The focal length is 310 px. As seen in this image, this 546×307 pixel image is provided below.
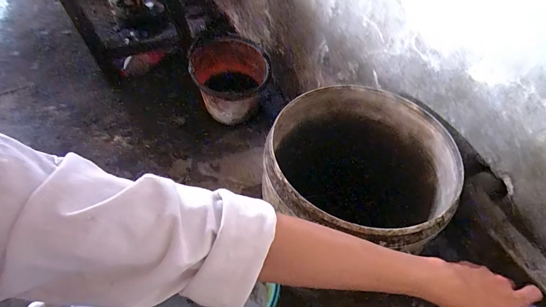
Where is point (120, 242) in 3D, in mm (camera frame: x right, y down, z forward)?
(-112, 65, 228)

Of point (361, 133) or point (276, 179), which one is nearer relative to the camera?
point (276, 179)

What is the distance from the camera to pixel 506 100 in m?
0.444

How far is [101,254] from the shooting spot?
22.4 centimetres

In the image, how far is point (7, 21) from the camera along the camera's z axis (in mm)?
1491

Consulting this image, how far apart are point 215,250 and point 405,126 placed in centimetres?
47.5

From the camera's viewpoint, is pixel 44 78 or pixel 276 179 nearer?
pixel 276 179

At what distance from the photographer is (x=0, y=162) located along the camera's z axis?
20.5 cm

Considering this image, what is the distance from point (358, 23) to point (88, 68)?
112.6 centimetres

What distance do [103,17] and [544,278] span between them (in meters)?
1.810

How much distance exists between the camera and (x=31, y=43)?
4.392 feet

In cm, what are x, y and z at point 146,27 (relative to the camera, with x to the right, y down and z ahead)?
(-60.7, -60.5, 148.7)

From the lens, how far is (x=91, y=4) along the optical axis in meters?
1.470

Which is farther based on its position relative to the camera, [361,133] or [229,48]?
[229,48]

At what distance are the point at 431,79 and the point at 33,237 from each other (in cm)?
59.2

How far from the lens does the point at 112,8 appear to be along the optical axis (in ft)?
4.792

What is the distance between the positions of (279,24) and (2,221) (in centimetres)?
101.0

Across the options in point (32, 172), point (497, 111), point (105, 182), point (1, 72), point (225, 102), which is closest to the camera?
point (32, 172)

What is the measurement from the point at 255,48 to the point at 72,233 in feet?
3.053

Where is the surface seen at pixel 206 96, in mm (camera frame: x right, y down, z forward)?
(-215, -187, 1009)

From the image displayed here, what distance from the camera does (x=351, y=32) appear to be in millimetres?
696

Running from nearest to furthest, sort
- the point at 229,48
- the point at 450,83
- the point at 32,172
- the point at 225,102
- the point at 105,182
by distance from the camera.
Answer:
the point at 32,172, the point at 105,182, the point at 450,83, the point at 225,102, the point at 229,48

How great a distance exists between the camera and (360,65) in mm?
736
